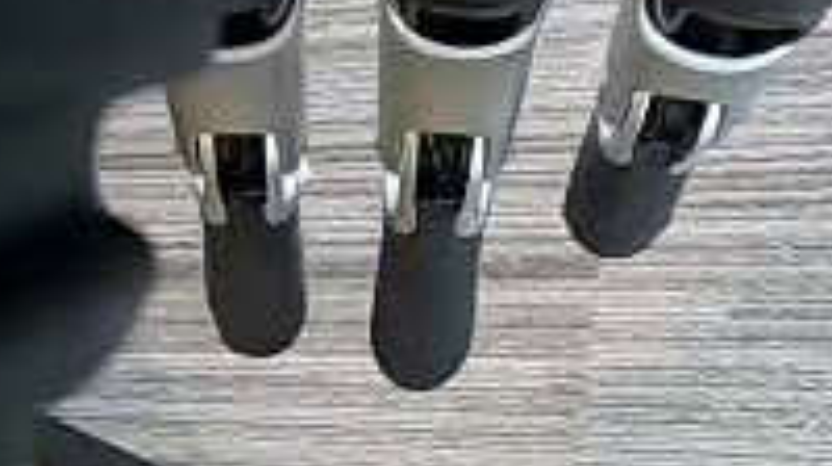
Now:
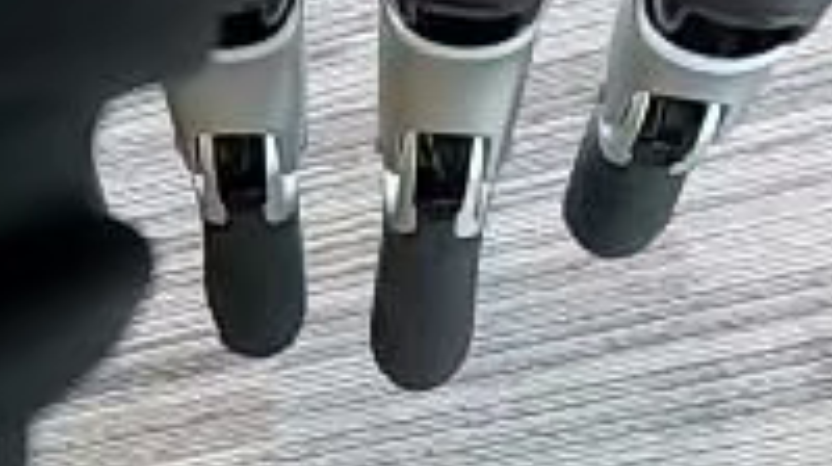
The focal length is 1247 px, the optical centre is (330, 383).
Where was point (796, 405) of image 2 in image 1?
out of view
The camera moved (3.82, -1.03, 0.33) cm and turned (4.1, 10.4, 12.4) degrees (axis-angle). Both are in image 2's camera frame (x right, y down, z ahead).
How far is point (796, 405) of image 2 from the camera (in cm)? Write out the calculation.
Match in image 1: out of view, so can't triangulate
Depth by eye ≈ 54.6 cm
